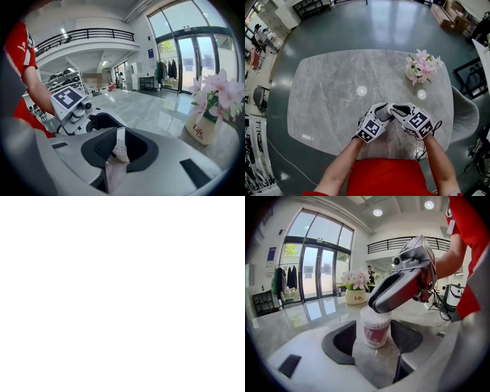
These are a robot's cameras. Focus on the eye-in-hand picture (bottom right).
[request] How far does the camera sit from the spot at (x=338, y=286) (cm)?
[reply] 263.2
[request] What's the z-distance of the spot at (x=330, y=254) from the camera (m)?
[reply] 2.013
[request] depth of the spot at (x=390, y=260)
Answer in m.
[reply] 3.662
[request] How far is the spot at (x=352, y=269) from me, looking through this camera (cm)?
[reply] 300.3
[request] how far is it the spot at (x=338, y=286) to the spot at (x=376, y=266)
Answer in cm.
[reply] 365.4
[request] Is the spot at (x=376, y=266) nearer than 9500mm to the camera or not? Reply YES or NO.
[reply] YES
